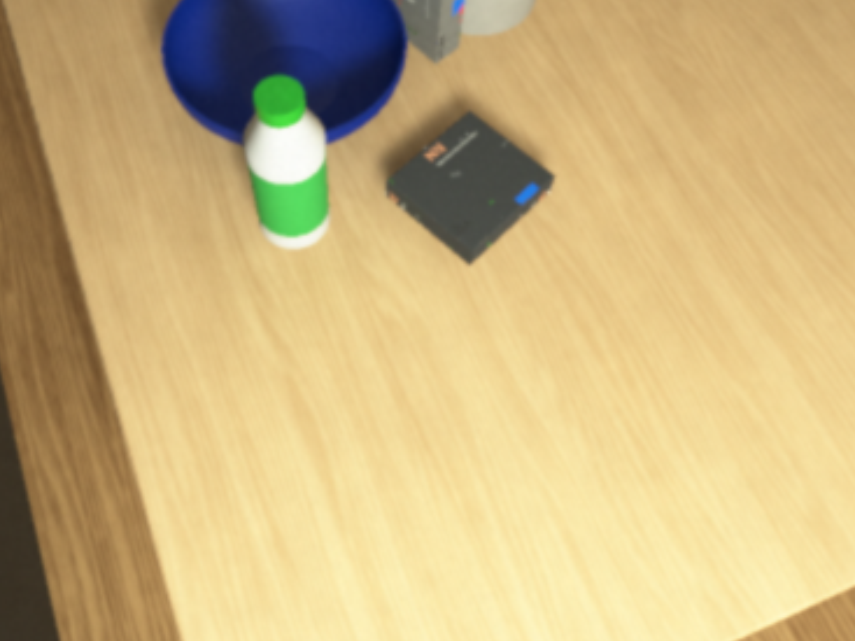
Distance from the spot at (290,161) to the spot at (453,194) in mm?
137
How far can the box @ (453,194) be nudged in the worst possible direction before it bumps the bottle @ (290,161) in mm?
43
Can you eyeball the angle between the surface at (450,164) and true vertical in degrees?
90
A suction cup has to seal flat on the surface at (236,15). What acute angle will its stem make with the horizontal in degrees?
55
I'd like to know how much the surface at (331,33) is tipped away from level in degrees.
25
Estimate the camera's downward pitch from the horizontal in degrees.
64
